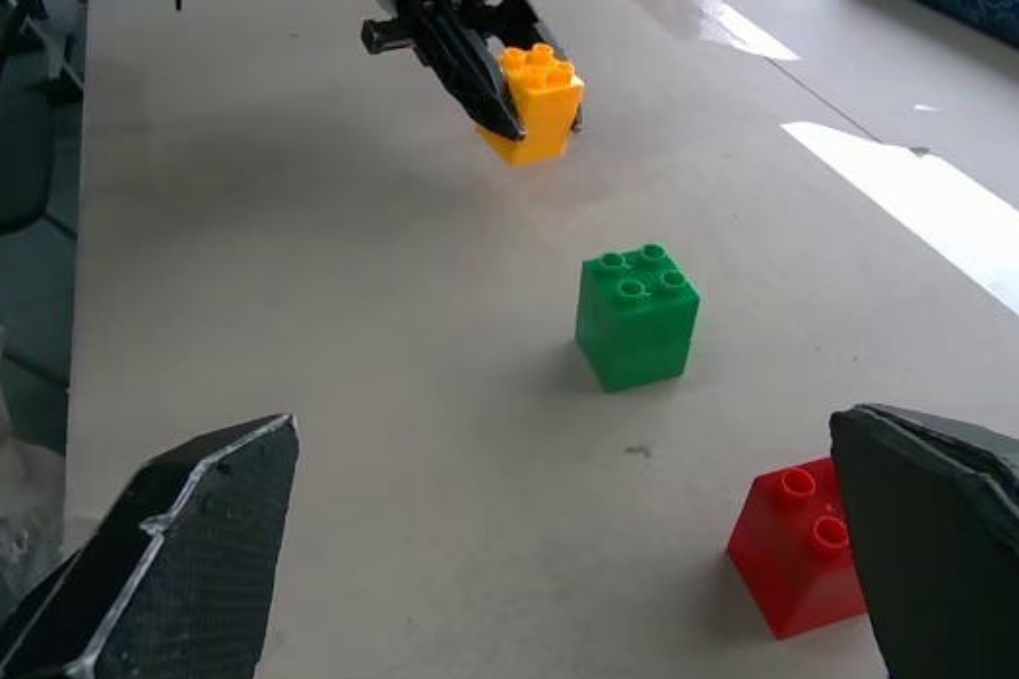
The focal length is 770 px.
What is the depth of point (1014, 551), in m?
0.07
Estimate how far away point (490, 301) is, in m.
0.30
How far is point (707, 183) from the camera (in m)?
0.35
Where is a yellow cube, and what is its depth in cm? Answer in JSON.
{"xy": [536, 97], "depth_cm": 31.8}
